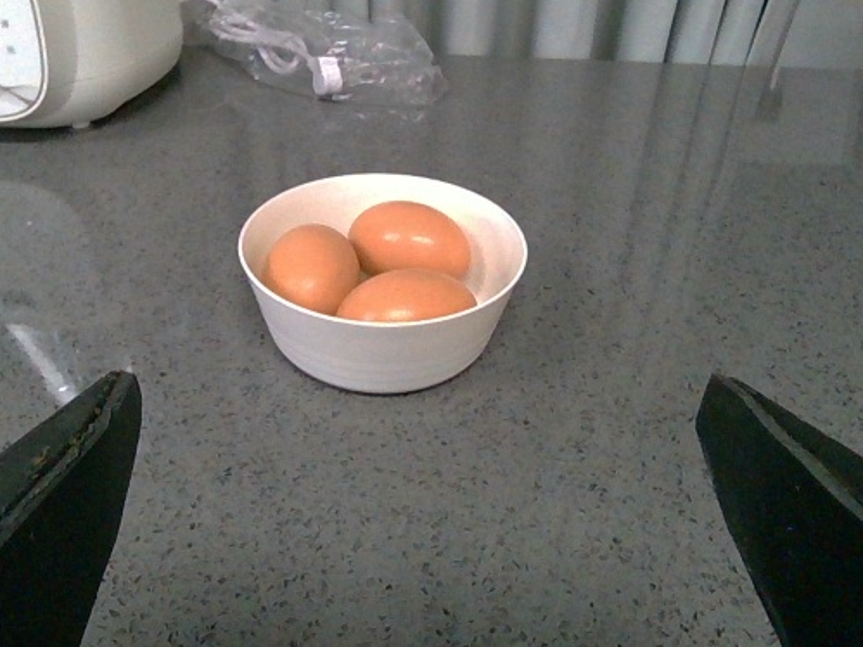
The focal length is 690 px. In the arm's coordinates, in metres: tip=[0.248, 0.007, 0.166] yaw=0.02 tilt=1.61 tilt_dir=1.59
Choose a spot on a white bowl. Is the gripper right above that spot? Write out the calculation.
White bowl: pixel (369, 357)
Going straight down, the gripper lands: below the picture
Offset right in the picture ≈ -0.005 m
Offset up in the picture ≈ 0.123 m
Picture right, in the arm's axes = (cos(yaw), sin(yaw)) = (cos(0.02), sin(0.02)) = (1.000, 0.020)
Picture up, in the arm's axes = (-sin(yaw), cos(yaw)) = (-0.020, 1.000)
Move = offset right × picture right + offset up × picture up = -0.005 × (1.000, 0.020) + 0.123 × (-0.020, 1.000) = (-0.007, 0.123) m
New position = tip + move = (0.248, 0.007) + (-0.007, 0.123) = (0.241, 0.130) m
Distance to move = √((-0.007)² + 0.123²) = 0.123 m
Lined up (within 0.02 m)? 0.123 ≥ 0.02, so no
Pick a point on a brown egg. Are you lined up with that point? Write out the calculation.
Brown egg: pixel (398, 293)
Going straight down, the gripper lands: below the picture
Offset right in the picture ≈ 0.007 m
Offset up in the picture ≈ 0.141 m
Picture right, in the arm's axes = (cos(yaw), sin(yaw)) = (cos(0.02), sin(0.02)) = (1.000, 0.020)
Picture up, in the arm's axes = (-sin(yaw), cos(yaw)) = (-0.020, 1.000)
Move = offset right × picture right + offset up × picture up = 0.007 × (1.000, 0.020) + 0.141 × (-0.020, 1.000) = (0.004, 0.141) m
New position = tip + move = (0.248, 0.007) + (0.004, 0.141) = (0.252, 0.148) m
Distance to move = √(0.004² + 0.141²) = 0.141 m
Lined up (within 0.02 m)? 0.141 ≥ 0.02, so no
